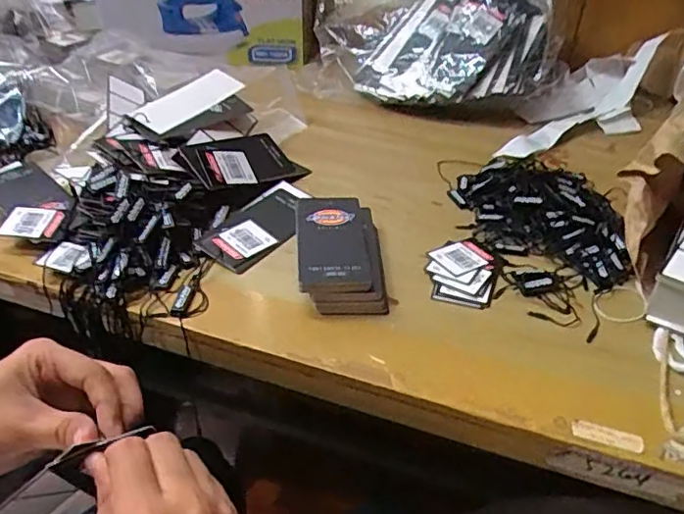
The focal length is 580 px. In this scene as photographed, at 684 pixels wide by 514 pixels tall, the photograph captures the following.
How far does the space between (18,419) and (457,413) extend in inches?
9.29

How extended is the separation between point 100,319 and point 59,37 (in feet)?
1.452

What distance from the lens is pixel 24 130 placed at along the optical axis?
59.7cm

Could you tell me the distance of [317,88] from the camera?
73.2cm

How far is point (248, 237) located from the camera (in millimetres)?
463

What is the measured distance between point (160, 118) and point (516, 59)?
0.394m

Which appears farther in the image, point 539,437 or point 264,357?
point 264,357

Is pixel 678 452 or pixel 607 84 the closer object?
pixel 678 452

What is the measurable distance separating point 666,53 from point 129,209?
62.7 centimetres

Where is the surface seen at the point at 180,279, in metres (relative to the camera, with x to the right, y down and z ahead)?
(-0.118, 0.016, 0.423)

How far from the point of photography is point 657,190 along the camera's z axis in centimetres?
42.8

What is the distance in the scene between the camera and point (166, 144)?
49.1 centimetres

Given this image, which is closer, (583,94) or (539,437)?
(539,437)

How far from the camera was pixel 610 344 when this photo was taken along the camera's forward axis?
38.5cm

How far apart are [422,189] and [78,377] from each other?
1.137ft

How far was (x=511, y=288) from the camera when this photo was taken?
0.427m

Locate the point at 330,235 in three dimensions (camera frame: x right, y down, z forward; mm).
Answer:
(-8, -16, 435)

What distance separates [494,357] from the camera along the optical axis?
0.372 metres

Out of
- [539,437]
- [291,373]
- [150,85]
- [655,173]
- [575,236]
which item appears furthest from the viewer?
[150,85]

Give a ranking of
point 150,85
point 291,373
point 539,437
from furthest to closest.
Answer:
point 150,85, point 291,373, point 539,437

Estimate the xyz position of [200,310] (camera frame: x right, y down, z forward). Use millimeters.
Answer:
(-98, 37, 400)

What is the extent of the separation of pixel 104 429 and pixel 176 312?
12.0 centimetres

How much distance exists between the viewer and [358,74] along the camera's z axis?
2.321 feet
